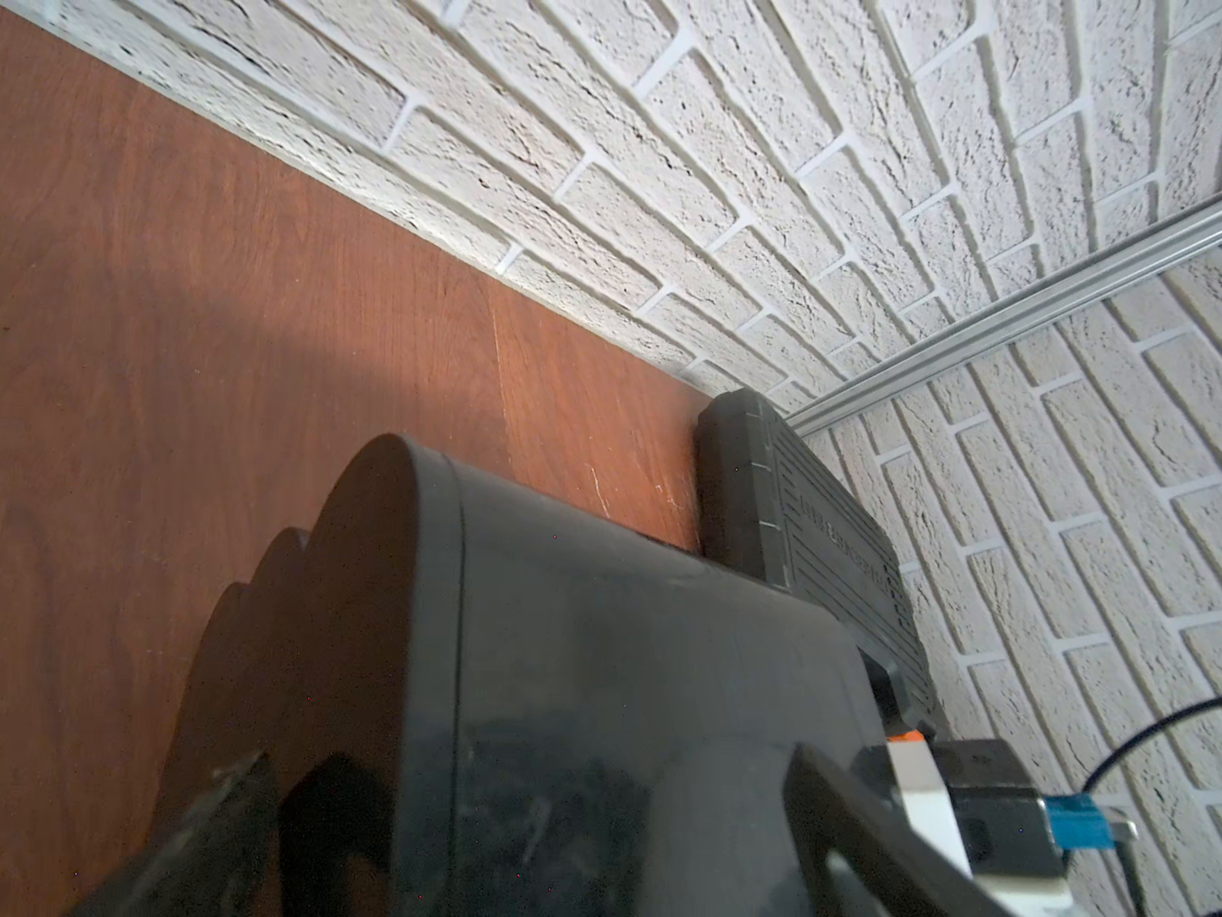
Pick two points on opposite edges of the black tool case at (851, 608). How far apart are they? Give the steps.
Physical span ≈ 40.3 cm
Opposite edges: (696, 430), (940, 710)
Apparent span = sqrt((940 - 696)^2 + (710 - 430)^2) = 371 px
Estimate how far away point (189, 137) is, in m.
0.304
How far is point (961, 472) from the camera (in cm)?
67.9
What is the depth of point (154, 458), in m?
0.231
